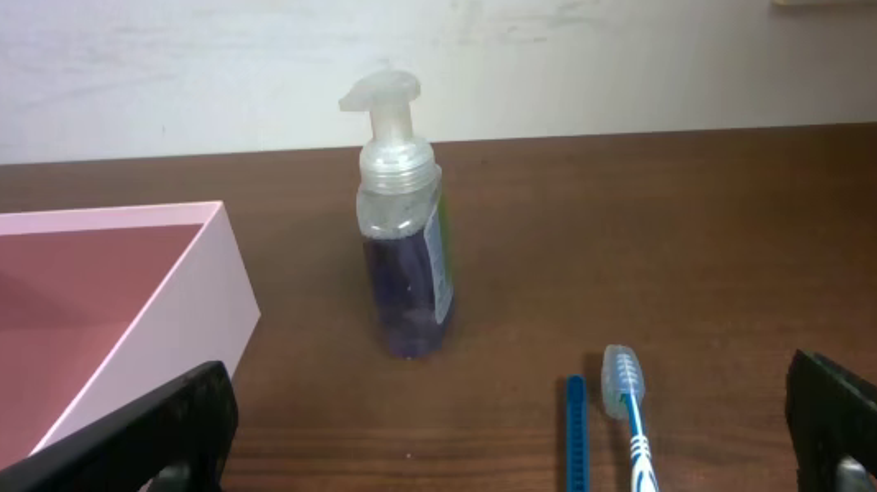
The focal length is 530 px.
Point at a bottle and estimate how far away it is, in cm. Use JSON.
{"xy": [401, 212], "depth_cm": 28.6}
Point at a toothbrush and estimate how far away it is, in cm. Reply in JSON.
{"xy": [619, 371], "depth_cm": 28.9}
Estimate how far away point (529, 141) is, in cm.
62.0
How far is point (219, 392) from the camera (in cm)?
8.3
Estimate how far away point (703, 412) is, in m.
0.29
